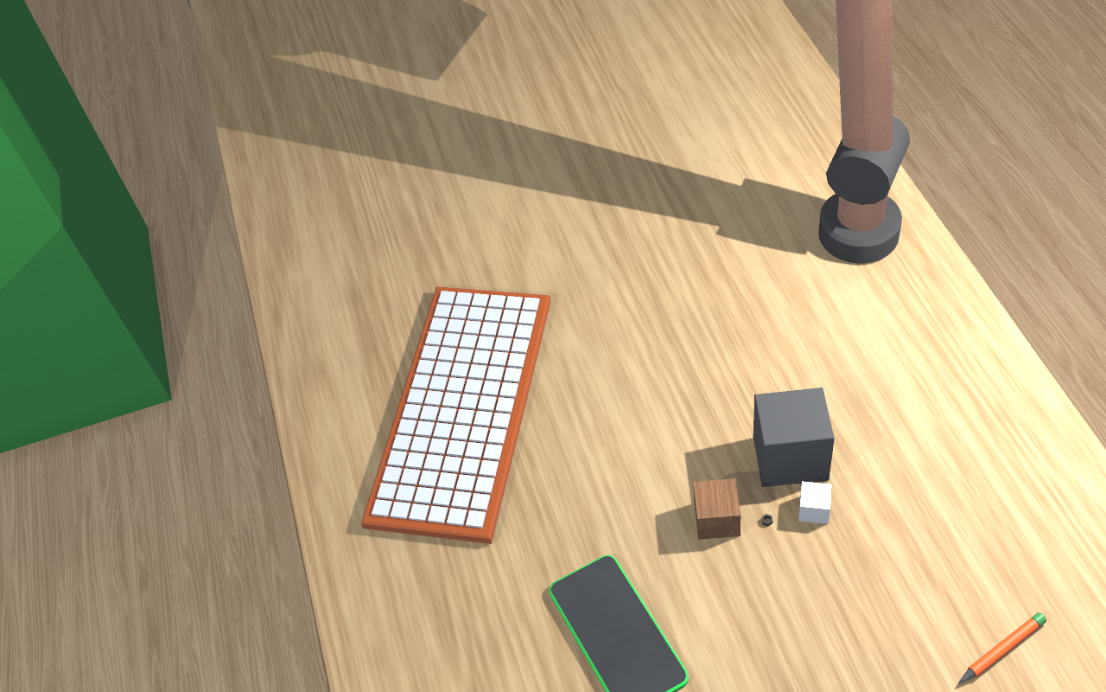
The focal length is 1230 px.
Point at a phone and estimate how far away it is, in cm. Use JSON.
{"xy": [617, 630], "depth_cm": 110.0}
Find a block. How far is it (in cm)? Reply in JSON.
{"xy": [792, 437], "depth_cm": 112.3}
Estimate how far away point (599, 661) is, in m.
1.08
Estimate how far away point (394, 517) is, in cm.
119.0
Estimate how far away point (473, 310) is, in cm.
133.3
